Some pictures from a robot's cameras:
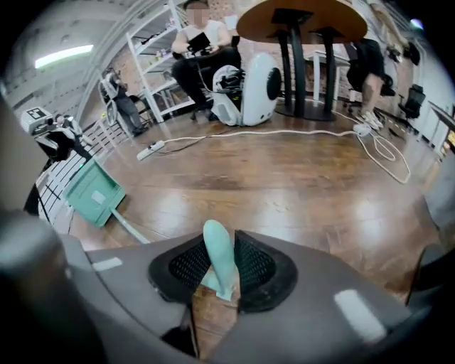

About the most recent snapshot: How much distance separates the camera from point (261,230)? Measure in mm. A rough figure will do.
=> 203
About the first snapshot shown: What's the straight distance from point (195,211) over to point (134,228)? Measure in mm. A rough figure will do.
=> 226
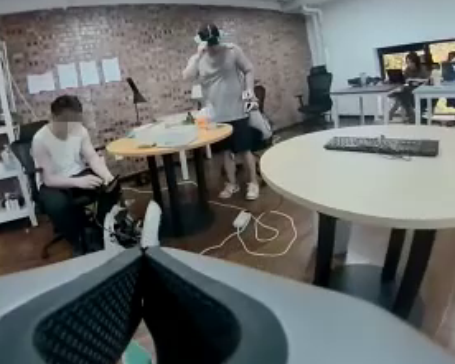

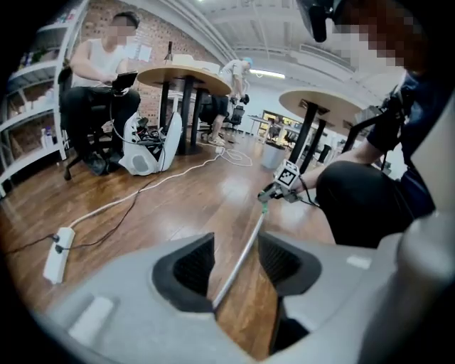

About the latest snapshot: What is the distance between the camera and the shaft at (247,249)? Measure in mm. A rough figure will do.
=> 351
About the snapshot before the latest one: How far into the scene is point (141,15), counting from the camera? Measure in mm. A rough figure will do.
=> 2633
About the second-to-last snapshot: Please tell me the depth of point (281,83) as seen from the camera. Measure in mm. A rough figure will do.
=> 4674
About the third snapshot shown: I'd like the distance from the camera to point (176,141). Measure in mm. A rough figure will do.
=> 605
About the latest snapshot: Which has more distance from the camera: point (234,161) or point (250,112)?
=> point (250,112)
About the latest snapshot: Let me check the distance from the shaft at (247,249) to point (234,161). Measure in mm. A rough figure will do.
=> 938
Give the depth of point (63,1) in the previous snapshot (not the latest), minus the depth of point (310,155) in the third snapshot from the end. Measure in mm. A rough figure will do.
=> 1570
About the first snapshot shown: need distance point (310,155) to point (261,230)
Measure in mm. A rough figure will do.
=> 321
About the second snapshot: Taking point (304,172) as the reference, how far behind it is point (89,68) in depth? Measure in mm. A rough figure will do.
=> 1525
